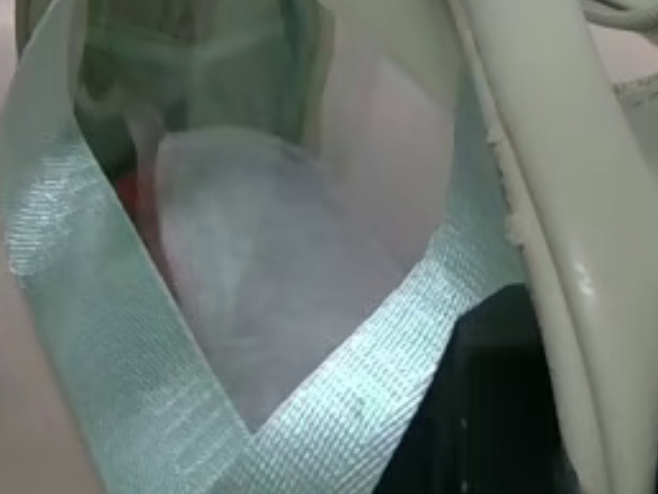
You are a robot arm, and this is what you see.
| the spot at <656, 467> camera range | 63 mm. |
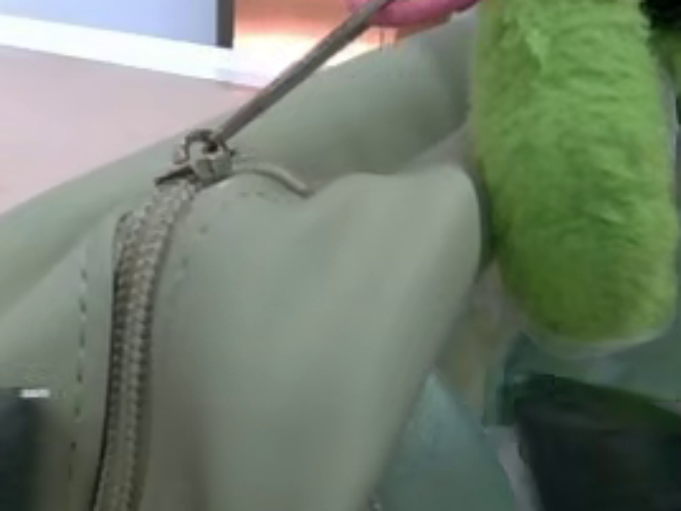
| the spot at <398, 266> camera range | 100 mm. |
